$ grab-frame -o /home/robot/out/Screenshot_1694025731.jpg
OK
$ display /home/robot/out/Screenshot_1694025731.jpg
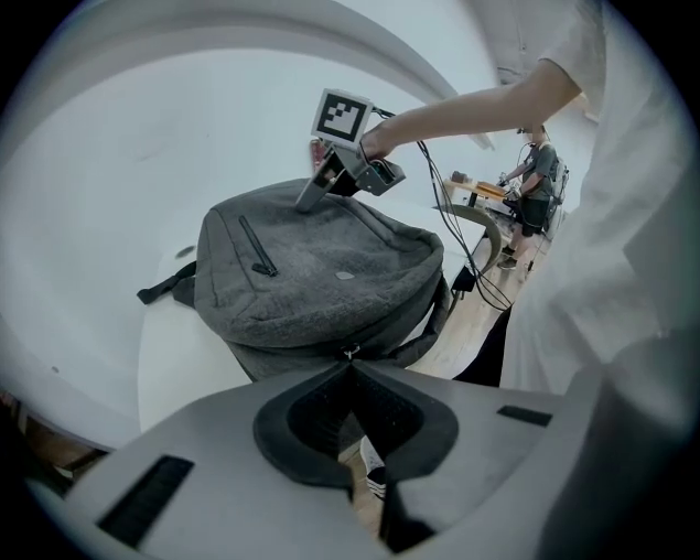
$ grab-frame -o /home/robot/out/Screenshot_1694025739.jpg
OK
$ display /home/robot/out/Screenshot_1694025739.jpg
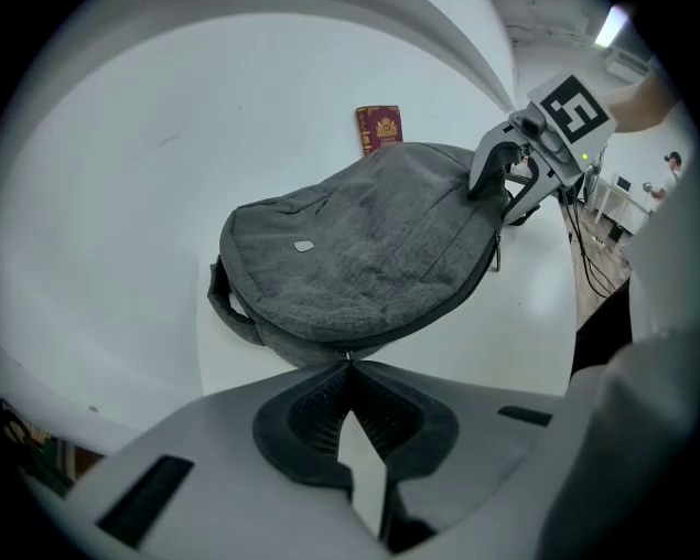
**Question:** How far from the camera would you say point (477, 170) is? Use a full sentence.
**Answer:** From the look of it, point (477, 170) is 0.162 m from the camera.

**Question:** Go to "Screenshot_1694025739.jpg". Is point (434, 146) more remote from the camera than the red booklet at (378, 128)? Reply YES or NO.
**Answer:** NO

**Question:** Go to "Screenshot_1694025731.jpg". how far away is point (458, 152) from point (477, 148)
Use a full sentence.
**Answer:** Between point (477, 148) and point (458, 152), the distance is 0.938 m.

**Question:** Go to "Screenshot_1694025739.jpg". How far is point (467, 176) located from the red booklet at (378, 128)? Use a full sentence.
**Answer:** Going straight from point (467, 176) to the red booklet at (378, 128) covers 0.433 m.

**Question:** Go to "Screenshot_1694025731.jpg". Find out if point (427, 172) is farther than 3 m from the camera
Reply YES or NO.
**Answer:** NO

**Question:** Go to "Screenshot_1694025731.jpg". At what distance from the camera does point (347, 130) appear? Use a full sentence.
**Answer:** The distance between the lens and point (347, 130) is 0.165 m.

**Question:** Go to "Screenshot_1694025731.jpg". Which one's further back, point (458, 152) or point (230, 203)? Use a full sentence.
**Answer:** Between point (230, 203) and point (458, 152), the one that lies farther from the camera is point (458, 152).

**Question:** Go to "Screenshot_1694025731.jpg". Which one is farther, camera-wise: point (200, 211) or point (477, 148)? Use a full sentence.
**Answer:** Between point (200, 211) and point (477, 148), the greater distance from the camera belongs to point (477, 148).

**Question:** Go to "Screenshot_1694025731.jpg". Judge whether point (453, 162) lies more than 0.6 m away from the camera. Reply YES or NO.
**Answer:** YES

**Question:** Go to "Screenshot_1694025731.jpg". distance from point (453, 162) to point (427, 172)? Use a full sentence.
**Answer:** Measured in 3D, the distance from point (453, 162) to point (427, 172) is 0.630 m.

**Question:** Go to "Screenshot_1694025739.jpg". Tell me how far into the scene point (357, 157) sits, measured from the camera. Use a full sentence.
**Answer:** From the look of it, point (357, 157) is 0.495 m from the camera.

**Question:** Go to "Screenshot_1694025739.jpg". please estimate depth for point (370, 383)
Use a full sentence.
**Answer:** The depth of point (370, 383) is 0.083 m.

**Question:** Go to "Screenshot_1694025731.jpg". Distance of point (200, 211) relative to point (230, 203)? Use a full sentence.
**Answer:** Taking depth into account, point (230, 203) and point (200, 211) are 0.280 m apart.

